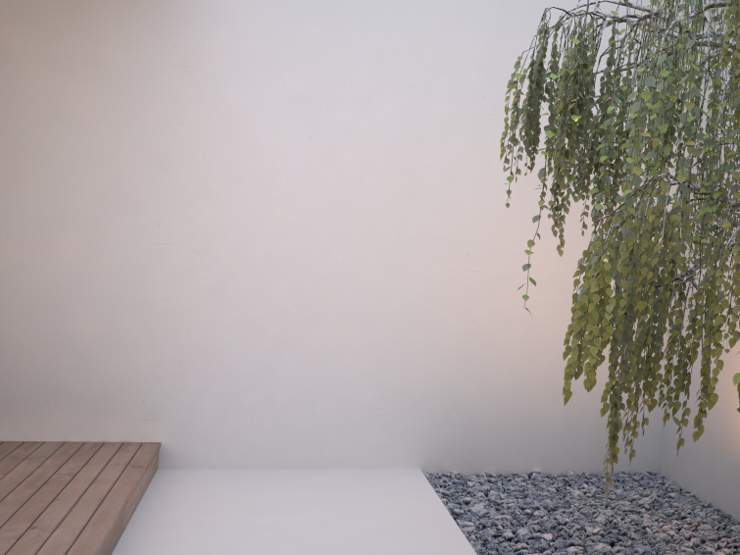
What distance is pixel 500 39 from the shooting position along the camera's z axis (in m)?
4.64

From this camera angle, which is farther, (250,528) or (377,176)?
(377,176)

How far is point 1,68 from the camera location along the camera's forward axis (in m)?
4.42

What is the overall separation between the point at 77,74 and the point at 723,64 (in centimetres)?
336

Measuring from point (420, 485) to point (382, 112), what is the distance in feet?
6.53

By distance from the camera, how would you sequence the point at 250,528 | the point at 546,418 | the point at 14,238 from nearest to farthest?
the point at 250,528 < the point at 14,238 < the point at 546,418

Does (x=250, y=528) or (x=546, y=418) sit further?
(x=546, y=418)

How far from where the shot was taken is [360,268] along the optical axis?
4.60 meters

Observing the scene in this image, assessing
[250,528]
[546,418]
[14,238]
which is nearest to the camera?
[250,528]

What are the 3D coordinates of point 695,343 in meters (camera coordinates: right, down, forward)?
(0.76, 0.16, 1.84)

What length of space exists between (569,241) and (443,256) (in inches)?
29.4

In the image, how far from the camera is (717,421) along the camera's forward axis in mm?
4149

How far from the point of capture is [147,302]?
4.51 m

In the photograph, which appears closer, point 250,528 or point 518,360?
point 250,528

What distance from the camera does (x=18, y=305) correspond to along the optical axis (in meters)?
4.45

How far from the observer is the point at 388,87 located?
4.59 m

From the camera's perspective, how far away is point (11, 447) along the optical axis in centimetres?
434

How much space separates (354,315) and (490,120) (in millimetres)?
1303

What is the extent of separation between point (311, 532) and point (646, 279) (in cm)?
220

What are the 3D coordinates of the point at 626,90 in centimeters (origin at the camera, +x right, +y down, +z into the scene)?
(81, -62, 263)

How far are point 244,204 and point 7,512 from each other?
5.93 feet

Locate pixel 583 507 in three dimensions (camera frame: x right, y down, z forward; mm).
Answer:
(1080, 1174, 4045)

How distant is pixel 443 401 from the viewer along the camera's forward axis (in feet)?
15.3
